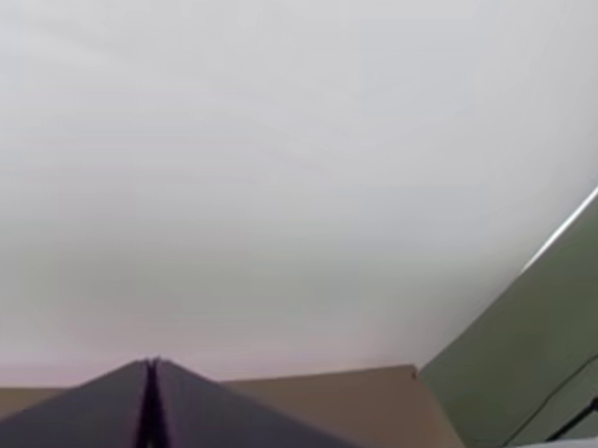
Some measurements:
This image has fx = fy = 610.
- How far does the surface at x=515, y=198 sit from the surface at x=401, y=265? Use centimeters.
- 18.1 cm
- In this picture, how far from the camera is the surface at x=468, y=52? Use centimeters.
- 44.4 cm
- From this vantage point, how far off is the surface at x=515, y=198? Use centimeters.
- 71.5 cm
